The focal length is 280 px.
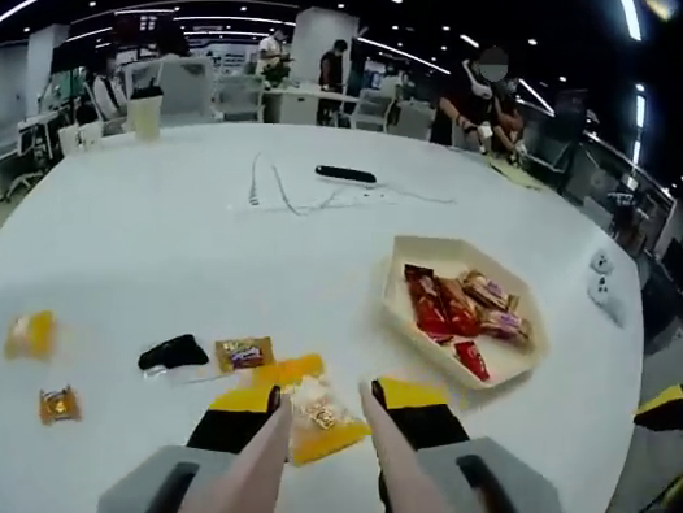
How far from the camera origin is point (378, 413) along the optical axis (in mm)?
79

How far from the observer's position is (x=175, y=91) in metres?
0.895

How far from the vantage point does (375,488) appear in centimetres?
12.7

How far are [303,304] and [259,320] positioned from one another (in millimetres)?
44

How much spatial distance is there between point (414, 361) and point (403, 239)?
0.145m

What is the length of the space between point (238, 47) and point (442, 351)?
5553mm

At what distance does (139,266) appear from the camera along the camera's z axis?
226 millimetres

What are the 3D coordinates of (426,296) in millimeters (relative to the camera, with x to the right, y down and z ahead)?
(84, 39, 260)

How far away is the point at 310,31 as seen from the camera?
3.968 metres

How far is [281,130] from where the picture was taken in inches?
30.50

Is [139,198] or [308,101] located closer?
[139,198]

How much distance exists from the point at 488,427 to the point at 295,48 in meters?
5.784

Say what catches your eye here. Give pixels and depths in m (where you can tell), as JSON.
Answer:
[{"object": "yellow-edged clear snack packet", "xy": [321, 414]}, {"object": "small purple-labelled packet", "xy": [243, 353], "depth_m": 0.181}, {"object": "large white round-cornered table", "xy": [159, 235], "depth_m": 0.271}, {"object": "black remote-like bar", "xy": [344, 174], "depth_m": 0.503}]

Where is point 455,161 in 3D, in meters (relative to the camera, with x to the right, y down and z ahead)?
(0.449, -0.366, 0.966)

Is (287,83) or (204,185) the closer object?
(204,185)

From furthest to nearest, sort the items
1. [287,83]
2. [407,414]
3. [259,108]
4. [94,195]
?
[287,83] → [259,108] → [94,195] → [407,414]

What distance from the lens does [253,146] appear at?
0.594 m

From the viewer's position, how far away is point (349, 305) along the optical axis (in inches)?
10.07
